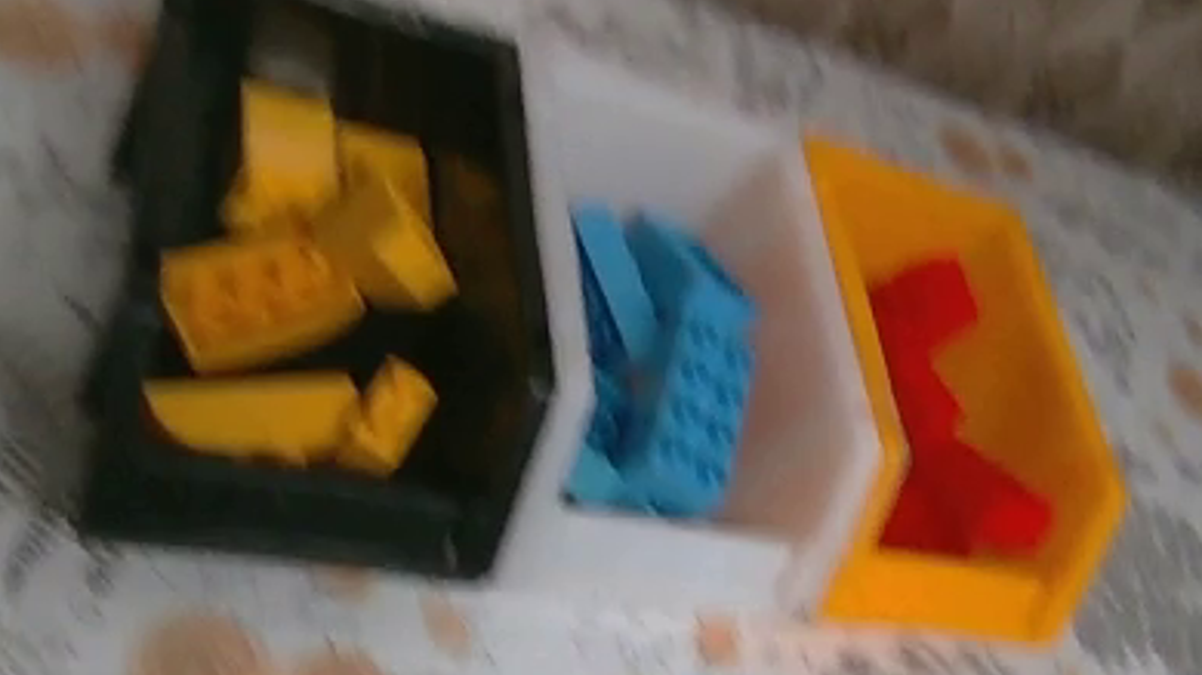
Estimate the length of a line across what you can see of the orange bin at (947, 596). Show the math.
True size: about 18.2 cm
Edge pixels: (961, 188), (973, 638)
Size in the image = sqrt((973 - 961)^2 + (638 - 188)^2) = 450 px
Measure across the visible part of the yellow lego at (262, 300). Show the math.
True size: about 4.1 cm
Edge pixels: (244, 237), (279, 359)
Size in the image = sqrt((279 - 244)^2 + (359 - 237)^2) = 127 px
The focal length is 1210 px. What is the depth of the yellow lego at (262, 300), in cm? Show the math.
Distance from the camera = focal length * true size / size in the image = 1210 * 4.1 / 127 = 39.1 cm
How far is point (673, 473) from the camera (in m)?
0.39
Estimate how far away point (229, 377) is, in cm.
37.1
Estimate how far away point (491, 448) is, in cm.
35.2
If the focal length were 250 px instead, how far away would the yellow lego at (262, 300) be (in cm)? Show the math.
Distance from the camera = focal length * true size / size in the image = 250 * 4.1 / 127 = 8.1 cm
